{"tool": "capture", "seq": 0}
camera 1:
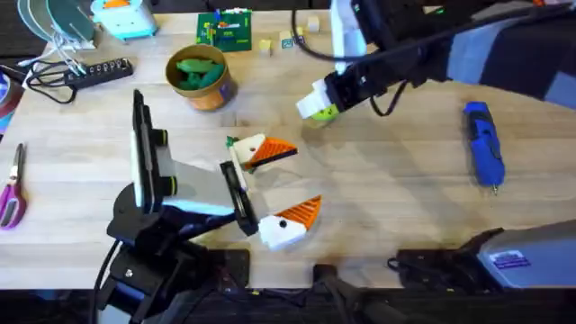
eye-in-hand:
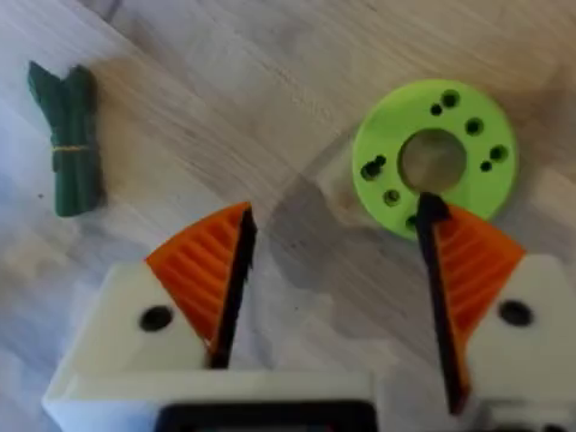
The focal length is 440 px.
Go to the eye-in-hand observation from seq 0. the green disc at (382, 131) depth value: 24.0 centimetres
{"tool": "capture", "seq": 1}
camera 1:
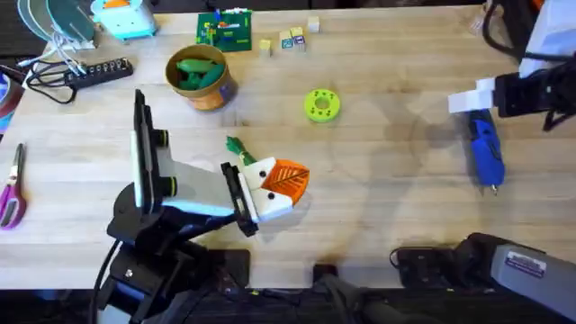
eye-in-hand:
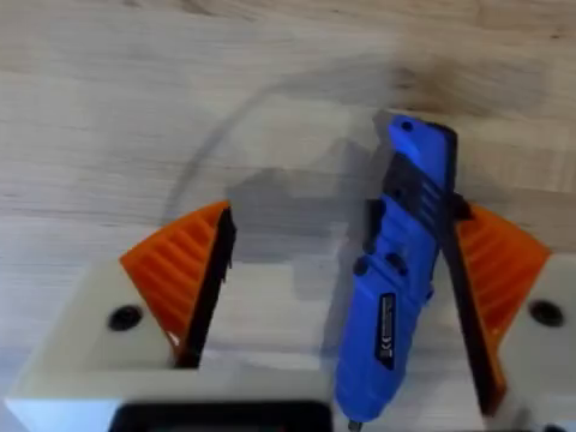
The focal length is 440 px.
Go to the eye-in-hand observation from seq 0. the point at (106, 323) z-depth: 14.3 centimetres
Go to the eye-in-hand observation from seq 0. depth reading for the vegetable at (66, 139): 29.3 centimetres
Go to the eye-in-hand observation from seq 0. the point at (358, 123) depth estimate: 26.1 centimetres
